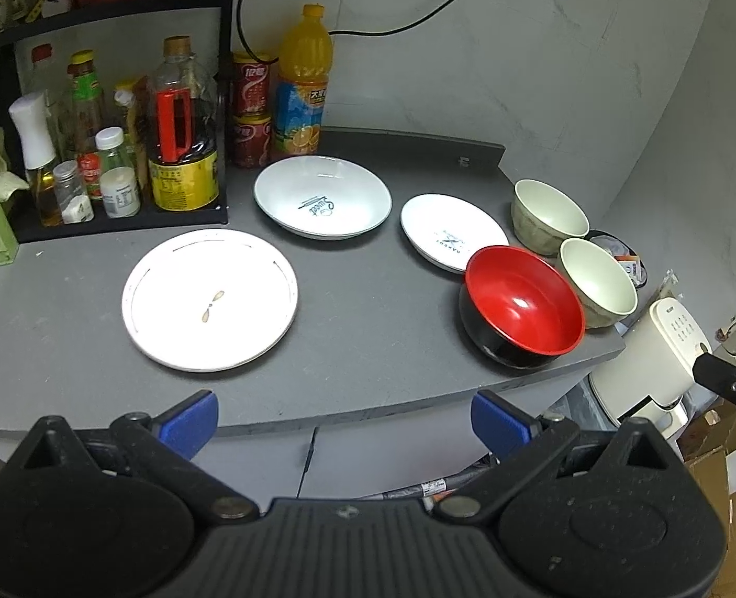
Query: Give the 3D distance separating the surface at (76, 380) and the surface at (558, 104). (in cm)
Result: Roughly 99.2 centimeters in a straight line.
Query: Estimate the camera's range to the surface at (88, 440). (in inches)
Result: I'd estimate 3.0 inches.
